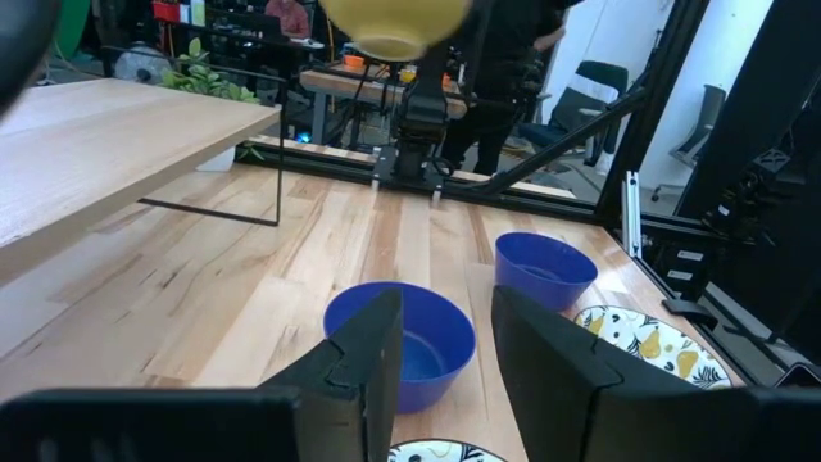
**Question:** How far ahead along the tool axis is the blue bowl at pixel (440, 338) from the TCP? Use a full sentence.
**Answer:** The blue bowl at pixel (440, 338) lies ahead of the gripper tips, along the gripper axis, by 221 mm.

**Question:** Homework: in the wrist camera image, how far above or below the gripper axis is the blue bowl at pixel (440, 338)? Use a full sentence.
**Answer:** Looking through the wrist camera, the vertical separation between the gripper's forward line and the blue bowl at pixel (440, 338) is 157 mm down.

